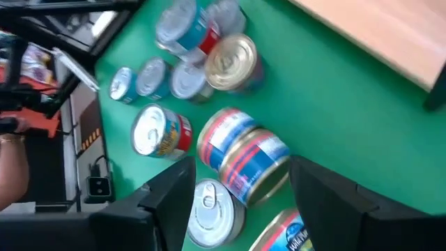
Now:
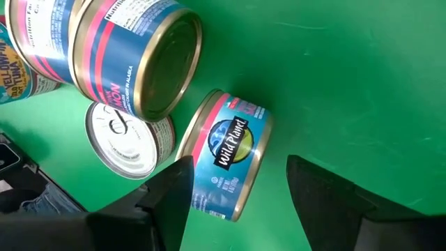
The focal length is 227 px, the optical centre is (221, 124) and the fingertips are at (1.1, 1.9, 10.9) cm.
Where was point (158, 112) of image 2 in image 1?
[251, 204]
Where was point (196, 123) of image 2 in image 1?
[277, 220]
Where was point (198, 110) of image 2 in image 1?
[281, 213]
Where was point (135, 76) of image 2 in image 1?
[257, 179]
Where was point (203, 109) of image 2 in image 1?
[284, 214]
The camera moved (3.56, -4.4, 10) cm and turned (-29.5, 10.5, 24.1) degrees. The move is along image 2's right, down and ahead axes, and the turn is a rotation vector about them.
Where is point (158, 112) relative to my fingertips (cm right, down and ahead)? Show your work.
In image 1: (251, 204)
Lens distortion: small
Without the rotation = (251, 204) rotated by (29.5, -10.5, -24.1) degrees = (214, 77)
Parallax in x = 214 − 158 = 56 px
Pixels from centre = 214 − 221 = -7 px
Depth = (focal length × move right − pixels from centre × move ahead) ÷ parallax = (227 × 3.56 − (-7) × 10) ÷ 56 = (808.12 − (-70)) ÷ 56 = 878.12 ÷ 56 = 15.7 cm
Right of the camera = (x − centre x) × depth ÷ focal length = (158 − 221) × 15.7 ÷ 227 = -4.4 cm
Down from the camera = (y − centre y) × depth ÷ focal length = (112 − 124) × 15.7 ÷ 227 = -0.8 cm
Offset = (right, down, depth) − fingertips = (-4.4, -0.8, 15.7) − (1.1, 1.9, 10.9) = (-5.5, -2.7, 4.8) cm
Between the fingers? no
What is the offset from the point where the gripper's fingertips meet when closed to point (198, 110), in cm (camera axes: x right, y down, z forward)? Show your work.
In image 1: (281, 213)
Lens distortion: small
Without the rotation = (281, 213) rotated by (29.5, -10.5, -24.1) degrees = (242, 73)
Parallax in x = 242 − 198 = 44 px
Pixels from centre = 242 − 221 = 21 px
Depth = (focal length × move right − pixels from centre × move ahead) ÷ parallax = (227 × 3.56 − 21 × 10) ÷ 44 = (808.12 − 210) ÷ 44 = 598.12 ÷ 44 = 13.6 cm
Right of the camera = (x − centre x) × depth ÷ focal length = (198 − 221) × 13.6 ÷ 227 = -1.4 cm
Down from the camera = (y − centre y) × depth ÷ focal length = (110 − 124) × 13.6 ÷ 227 = -0.8 cm
Offset = (right, down, depth) − fingertips = (-1.4, -0.8, 13.6) − (1.1, 1.9, 10.9) = (-2.5, -2.7, 2.7) cm
Between the fingers? no
